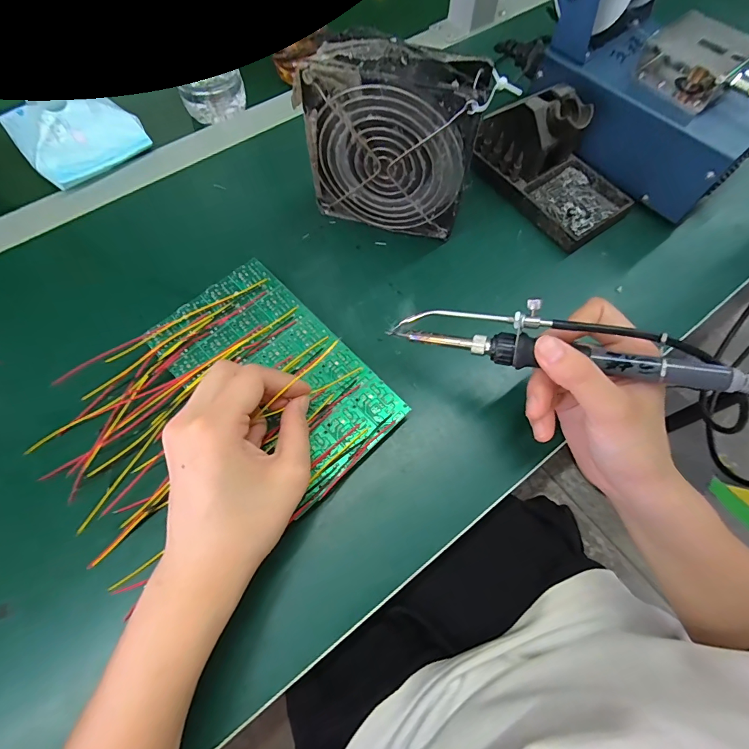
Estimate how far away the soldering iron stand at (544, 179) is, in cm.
32.9
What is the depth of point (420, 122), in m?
0.277
